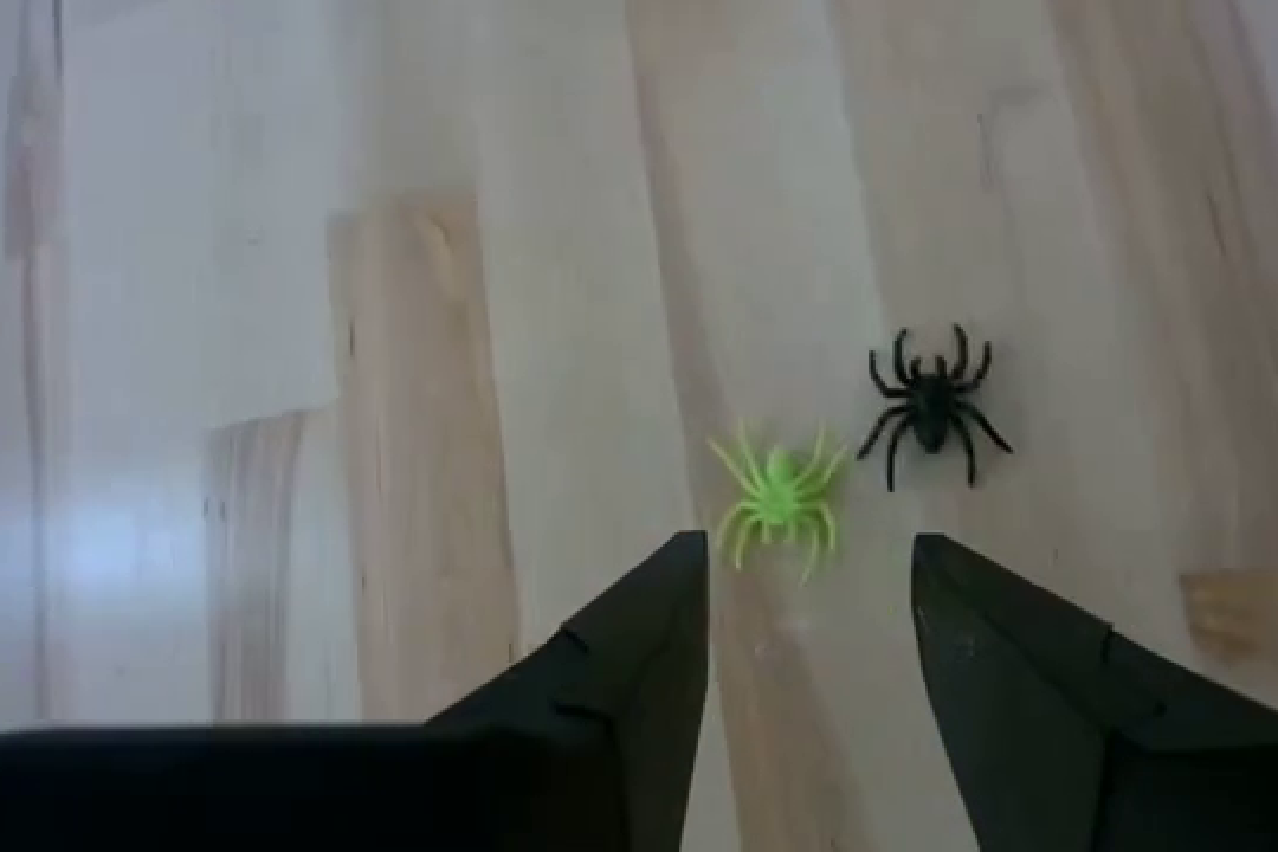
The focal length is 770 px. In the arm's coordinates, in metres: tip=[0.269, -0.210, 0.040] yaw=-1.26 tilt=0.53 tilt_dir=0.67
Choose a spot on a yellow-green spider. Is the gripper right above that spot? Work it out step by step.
Yellow-green spider: at (779, 495)
Where the gripper would land: (840, 561)
Error right in the image: about -0.012 m
Error up in the image: about 0.013 m
Image right, in the arm's axes = (cos(yaw), sin(yaw)) = (cos(-1.26), sin(-1.26)) = (0.306, -0.952)
Image up, in the arm's axes = (-sin(yaw), cos(yaw)) = (0.952, 0.306)
Move = error right * image right + error up * image up = -0.012 * (0.306, -0.952) + 0.013 * (0.952, 0.306) = (0.009, 0.015) m
New position = tip + move = (0.269, -0.210) + (0.009, 0.015) = (0.278, -0.195) m
Distance to move = sqrt(0.009^2 + 0.015^2) = 0.017 m
Lined up (within 0.02 m)? 0.017 < 0.02, so yes
